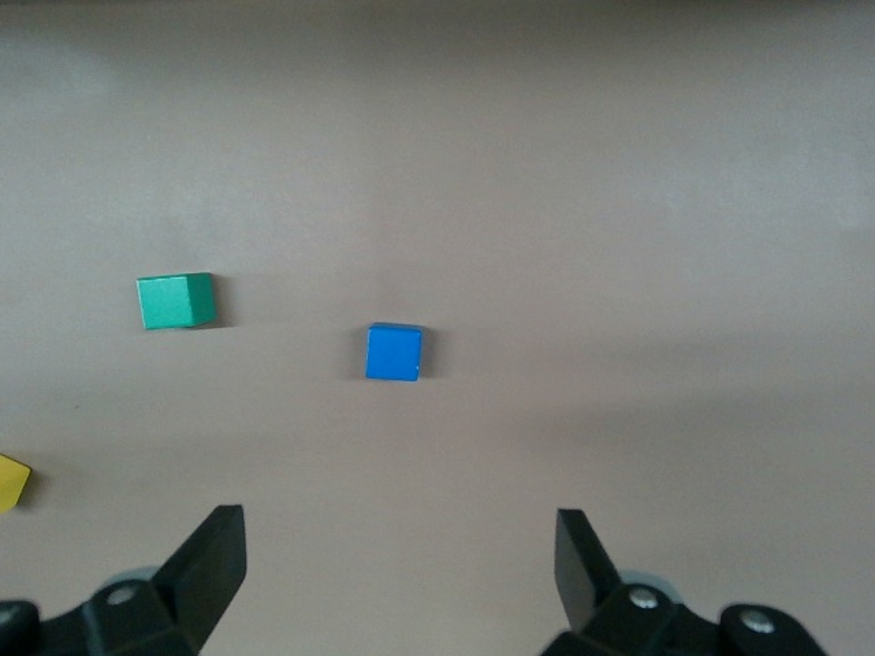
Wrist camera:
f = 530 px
[request] What's the fingertip-to-target distance if the target is the green cube @ 174,301 (millimetres)? Digits only.
[reply] 423
[request] What's the fingertip-to-target distance if the target is the blue block @ 393,342 (millimetres)? Digits only.
[reply] 341
